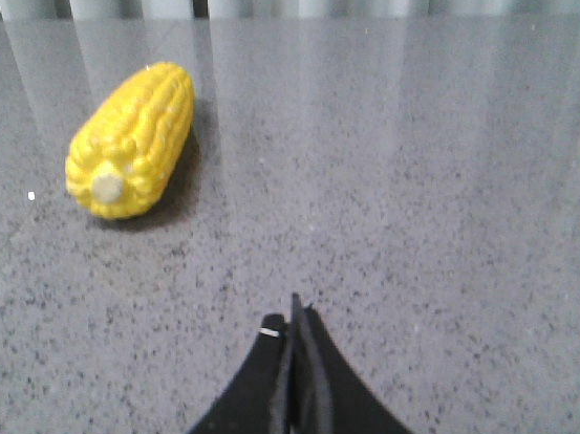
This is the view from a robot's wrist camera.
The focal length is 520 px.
Prompt: distance camera the spot at pixel column 46, row 16
Give it in meters.
Response: 0.67 m.

Prompt: Which of these is closer to the viewer: the spot at pixel column 154, row 12 or the spot at pixel column 222, row 211?
Response: The spot at pixel column 222, row 211.

Prompt: Give me the depth of the spot at pixel column 503, row 133. Give it in meters.
Response: 0.36 m.

